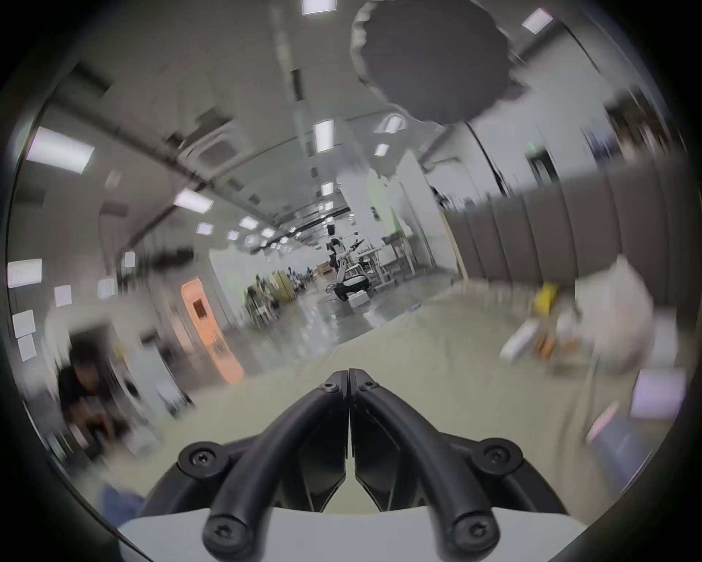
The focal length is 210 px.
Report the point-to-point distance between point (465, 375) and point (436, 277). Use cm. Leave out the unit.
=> 251.9
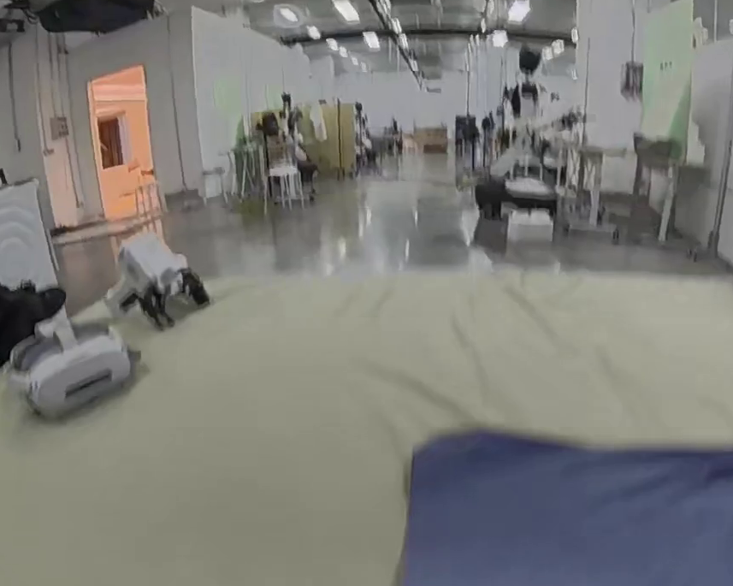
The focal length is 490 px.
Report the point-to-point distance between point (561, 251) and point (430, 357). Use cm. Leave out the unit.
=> 285.9
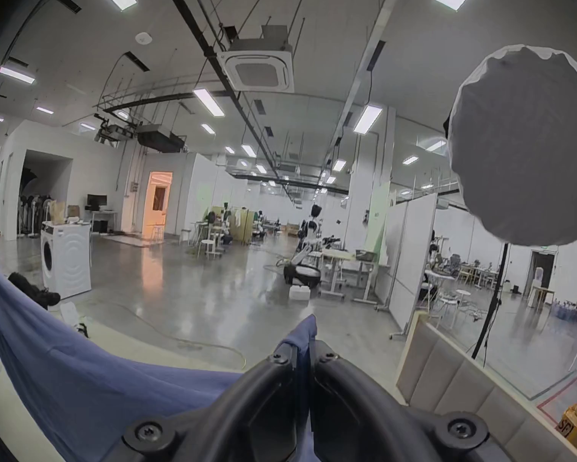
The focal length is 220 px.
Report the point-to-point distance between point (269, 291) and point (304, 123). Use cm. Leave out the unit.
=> 553.8
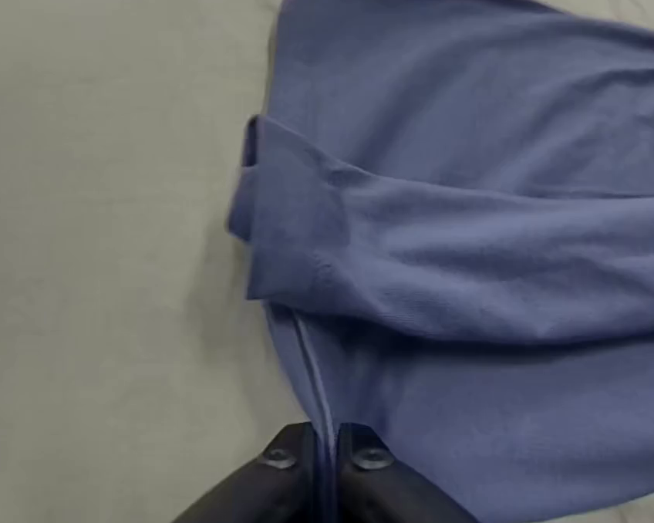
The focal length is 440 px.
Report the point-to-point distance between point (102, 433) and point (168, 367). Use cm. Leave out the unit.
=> 3.3
